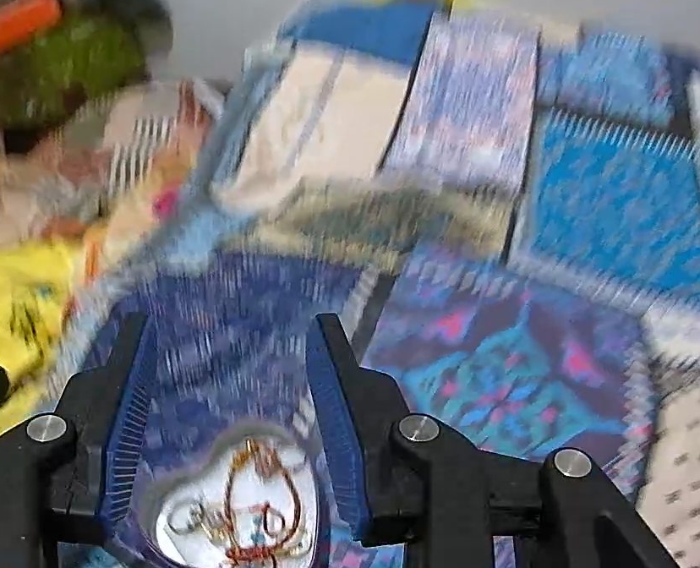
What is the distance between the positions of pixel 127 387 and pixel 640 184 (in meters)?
0.587

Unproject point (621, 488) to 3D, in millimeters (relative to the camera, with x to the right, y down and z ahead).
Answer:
(164, 122, 259)

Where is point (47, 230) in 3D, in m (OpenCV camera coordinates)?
(-0.487, -0.078, 0.744)

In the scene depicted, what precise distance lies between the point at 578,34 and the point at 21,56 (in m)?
1.486

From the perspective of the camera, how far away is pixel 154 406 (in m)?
0.322

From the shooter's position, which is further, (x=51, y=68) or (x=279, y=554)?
(x=51, y=68)

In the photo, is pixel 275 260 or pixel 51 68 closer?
pixel 275 260

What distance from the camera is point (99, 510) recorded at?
0.211ft

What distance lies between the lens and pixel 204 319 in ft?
1.191

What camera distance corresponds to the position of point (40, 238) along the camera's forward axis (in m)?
0.727

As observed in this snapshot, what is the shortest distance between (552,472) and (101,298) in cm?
41.3

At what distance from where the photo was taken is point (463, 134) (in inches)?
23.69

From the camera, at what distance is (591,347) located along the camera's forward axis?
32.1 centimetres

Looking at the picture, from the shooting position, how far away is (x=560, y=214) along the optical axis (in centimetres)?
50.8

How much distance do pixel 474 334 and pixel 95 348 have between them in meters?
0.282

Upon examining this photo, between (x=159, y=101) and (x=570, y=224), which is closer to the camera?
(x=570, y=224)

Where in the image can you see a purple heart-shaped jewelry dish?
[237,518]

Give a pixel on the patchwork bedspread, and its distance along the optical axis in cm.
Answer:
[538,345], 32.4 cm

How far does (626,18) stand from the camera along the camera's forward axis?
3.723ft
